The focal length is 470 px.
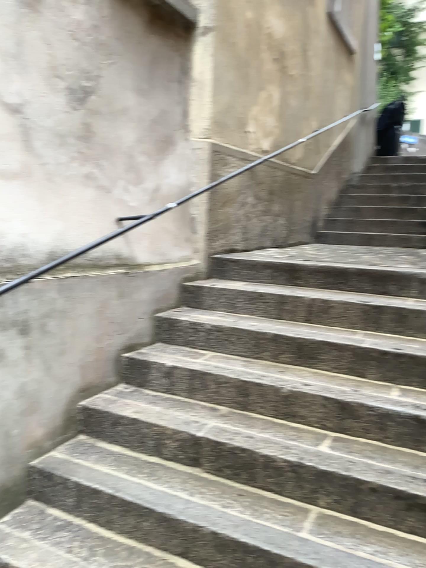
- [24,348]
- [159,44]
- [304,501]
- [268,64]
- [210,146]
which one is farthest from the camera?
[268,64]

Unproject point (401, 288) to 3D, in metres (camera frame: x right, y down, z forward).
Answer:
(1.08, 0.06, 2.69)

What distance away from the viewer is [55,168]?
223 centimetres

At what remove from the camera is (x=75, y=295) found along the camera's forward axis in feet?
7.40

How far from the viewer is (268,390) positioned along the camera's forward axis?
2.11 meters

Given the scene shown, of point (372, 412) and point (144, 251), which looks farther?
point (144, 251)

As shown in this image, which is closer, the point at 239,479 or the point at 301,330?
the point at 239,479

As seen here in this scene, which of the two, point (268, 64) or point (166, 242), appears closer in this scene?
point (166, 242)

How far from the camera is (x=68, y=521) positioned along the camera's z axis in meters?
1.83

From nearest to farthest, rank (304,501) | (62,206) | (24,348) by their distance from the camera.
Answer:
(304,501)
(24,348)
(62,206)

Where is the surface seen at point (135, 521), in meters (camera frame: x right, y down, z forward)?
(-0.28, 0.90, 1.74)

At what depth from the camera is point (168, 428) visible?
6.63ft

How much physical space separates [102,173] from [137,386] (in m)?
1.14

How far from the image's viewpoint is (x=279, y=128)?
4469 millimetres

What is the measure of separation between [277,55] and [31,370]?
3.55m

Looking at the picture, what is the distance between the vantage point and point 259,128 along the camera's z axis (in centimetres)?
402

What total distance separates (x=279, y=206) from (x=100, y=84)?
7.85ft

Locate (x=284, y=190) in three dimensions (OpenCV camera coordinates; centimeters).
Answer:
(70, -85, 460)

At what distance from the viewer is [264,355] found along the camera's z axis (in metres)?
2.41

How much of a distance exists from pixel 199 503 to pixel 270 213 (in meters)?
3.03

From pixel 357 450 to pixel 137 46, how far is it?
245 centimetres

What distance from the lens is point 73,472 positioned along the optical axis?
1913mm

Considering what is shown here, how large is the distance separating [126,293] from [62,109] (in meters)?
0.99
